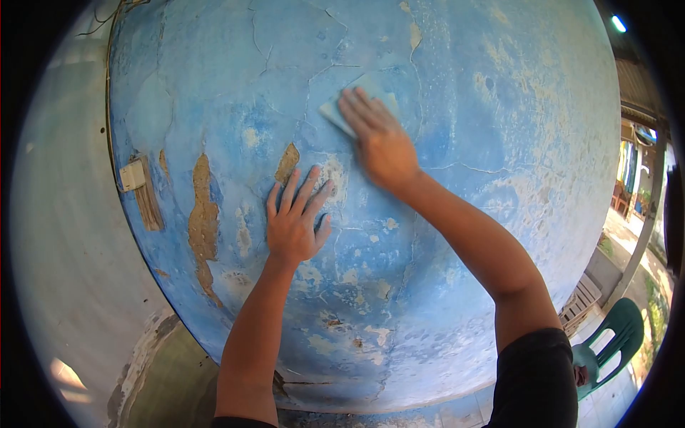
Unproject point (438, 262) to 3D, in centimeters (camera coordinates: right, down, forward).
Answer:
(20.1, 9.3, 44.8)

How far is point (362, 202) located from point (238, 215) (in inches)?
9.72

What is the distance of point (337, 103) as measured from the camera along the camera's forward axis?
1.007ft

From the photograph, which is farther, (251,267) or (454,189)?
(251,267)

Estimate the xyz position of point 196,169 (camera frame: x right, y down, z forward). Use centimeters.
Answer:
(-30.1, -10.2, 35.4)

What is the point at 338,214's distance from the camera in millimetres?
398

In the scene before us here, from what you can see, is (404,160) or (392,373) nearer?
(404,160)

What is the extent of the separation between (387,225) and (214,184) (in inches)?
13.60

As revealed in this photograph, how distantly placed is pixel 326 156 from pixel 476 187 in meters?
0.291

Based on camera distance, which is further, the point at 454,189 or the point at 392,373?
the point at 392,373

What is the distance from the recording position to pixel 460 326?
56.4cm

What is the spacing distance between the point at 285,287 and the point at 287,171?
0.665 ft

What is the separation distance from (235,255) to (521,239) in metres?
0.699

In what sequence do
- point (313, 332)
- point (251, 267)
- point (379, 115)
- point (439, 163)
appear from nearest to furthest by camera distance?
point (379, 115)
point (439, 163)
point (251, 267)
point (313, 332)

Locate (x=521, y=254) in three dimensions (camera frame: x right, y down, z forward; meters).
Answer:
(0.243, 0.046, 0.231)

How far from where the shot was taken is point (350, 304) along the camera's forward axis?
0.504 meters

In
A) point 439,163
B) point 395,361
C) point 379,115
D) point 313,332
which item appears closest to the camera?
point 379,115

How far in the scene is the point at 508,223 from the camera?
407mm

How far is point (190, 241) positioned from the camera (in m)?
0.427

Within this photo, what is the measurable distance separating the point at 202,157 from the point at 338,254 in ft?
1.106

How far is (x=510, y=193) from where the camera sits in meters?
0.374

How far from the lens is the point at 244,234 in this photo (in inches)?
16.55

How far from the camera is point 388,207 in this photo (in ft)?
1.284
